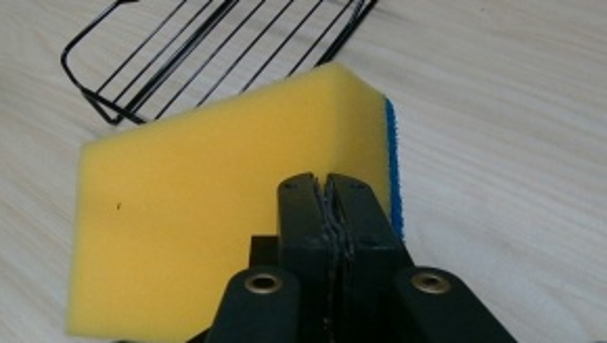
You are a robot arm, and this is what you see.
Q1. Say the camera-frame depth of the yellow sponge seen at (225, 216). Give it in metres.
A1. 0.141 m

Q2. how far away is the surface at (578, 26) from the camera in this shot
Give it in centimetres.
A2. 31.6 cm

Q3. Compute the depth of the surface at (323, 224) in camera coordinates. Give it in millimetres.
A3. 86 mm

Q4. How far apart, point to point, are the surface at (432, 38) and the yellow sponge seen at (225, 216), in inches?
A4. 9.5 in

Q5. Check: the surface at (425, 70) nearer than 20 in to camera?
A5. yes

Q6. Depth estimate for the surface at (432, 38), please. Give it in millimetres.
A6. 325 mm

